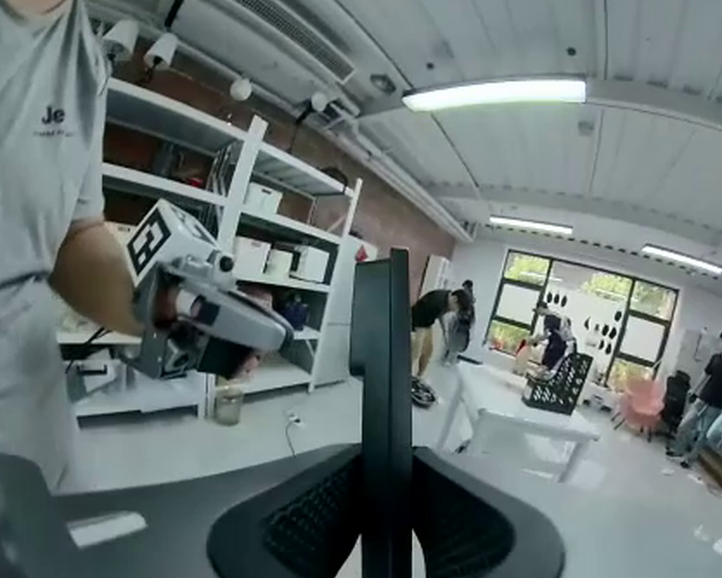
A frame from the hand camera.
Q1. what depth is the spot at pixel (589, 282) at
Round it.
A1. 387cm

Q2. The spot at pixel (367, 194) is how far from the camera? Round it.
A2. 337cm

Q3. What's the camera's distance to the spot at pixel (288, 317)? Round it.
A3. 206cm

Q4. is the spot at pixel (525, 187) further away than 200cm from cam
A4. yep

